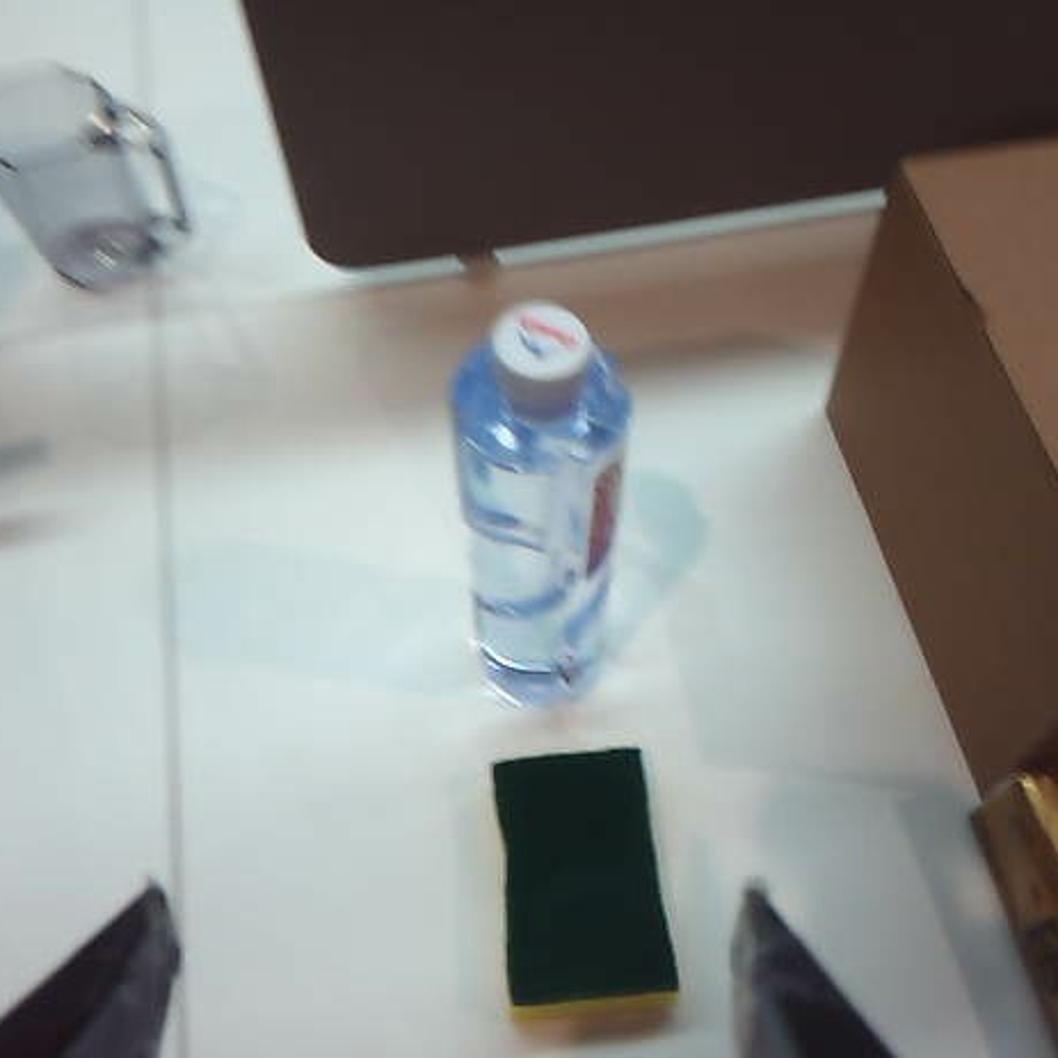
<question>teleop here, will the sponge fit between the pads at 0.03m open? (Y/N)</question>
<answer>N</answer>
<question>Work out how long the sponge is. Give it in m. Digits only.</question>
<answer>0.104</answer>
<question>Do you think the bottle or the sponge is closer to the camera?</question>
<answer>bottle</answer>
